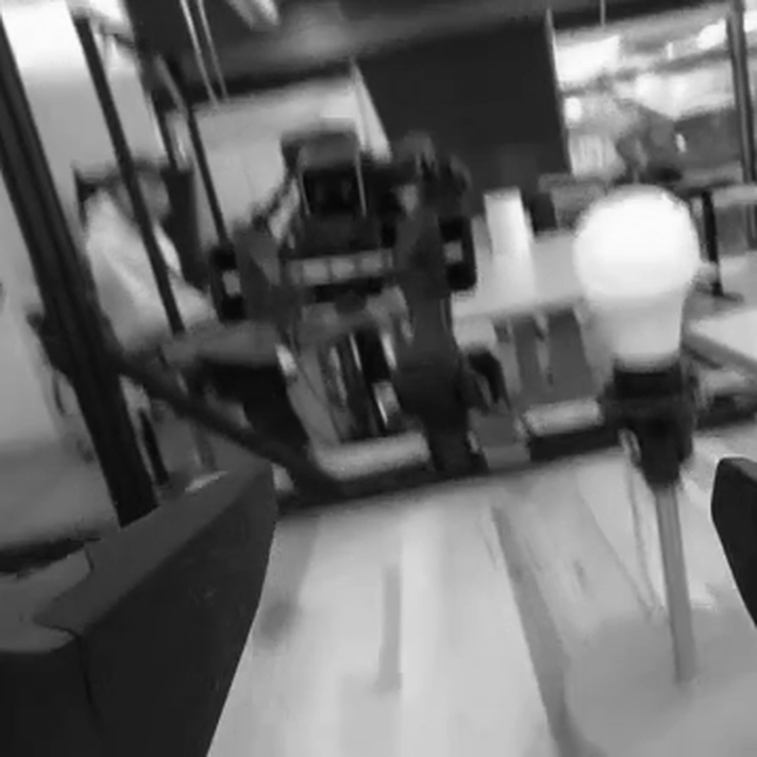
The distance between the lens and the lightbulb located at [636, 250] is 299 mm.
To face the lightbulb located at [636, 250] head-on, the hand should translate 69 mm right and 1 mm up.
